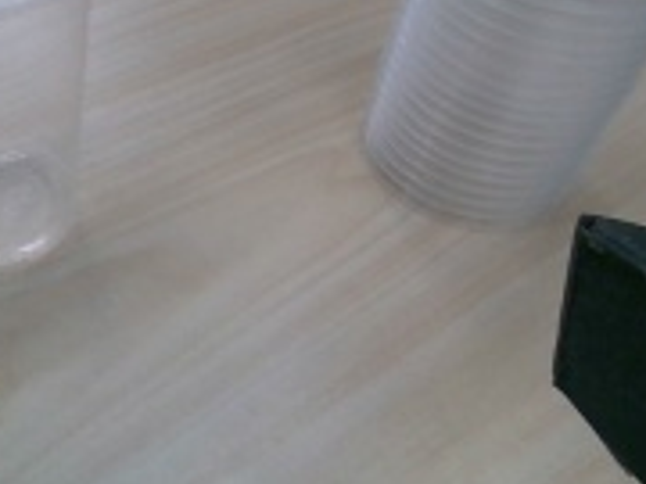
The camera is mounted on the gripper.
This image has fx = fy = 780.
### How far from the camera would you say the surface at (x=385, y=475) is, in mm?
199 mm

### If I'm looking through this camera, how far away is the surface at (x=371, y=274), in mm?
238 mm

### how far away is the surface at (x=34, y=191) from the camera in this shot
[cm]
19.8 cm

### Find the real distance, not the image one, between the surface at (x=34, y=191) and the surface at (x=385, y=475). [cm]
11.5 cm

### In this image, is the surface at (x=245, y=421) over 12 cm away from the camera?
Yes

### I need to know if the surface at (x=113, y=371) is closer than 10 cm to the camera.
No

